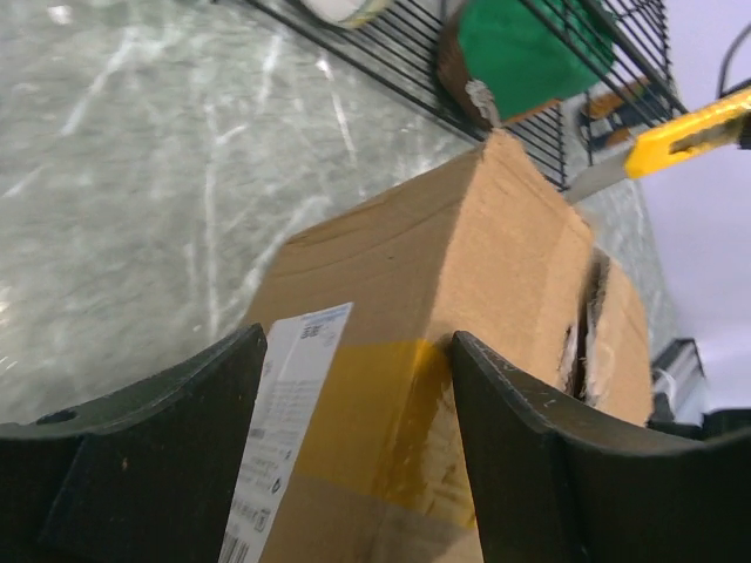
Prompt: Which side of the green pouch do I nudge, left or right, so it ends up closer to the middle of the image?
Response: right

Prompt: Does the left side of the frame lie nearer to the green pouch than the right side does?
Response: no

